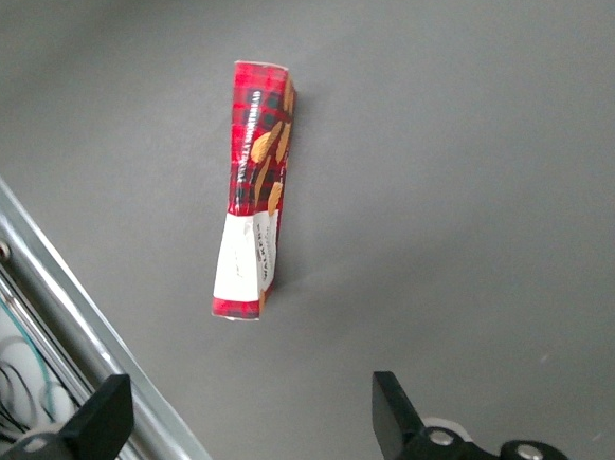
sensor-to-red cookie box at (255, 188) distance ... 35cm.
Image-frame vertical shift to point the fingers at the red cookie box at (255, 188) ... Up.
